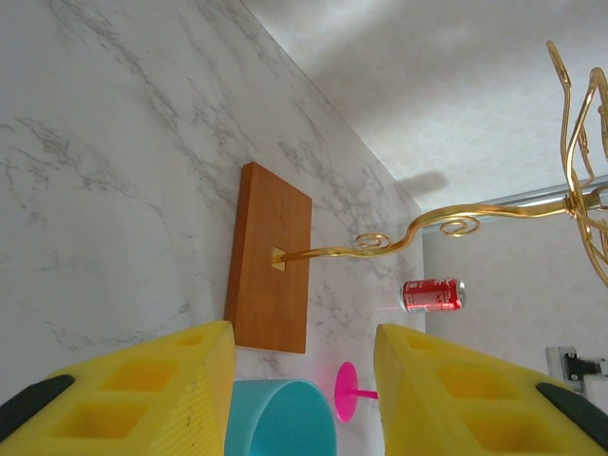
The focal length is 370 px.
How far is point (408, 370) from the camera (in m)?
0.067
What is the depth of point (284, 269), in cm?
45.6
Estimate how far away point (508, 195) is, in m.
0.884
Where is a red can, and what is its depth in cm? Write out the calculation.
Position in the image: (431, 294)
Endpoints: (400, 296), (464, 294)
Apparent size = √((464 − 400)² + (296 − 294)²) = 64 px
Physical size ≈ 12.3 cm
Depth = focal length × physical size / apparent size = 370 × 12.3 / 64 = 71.1 cm
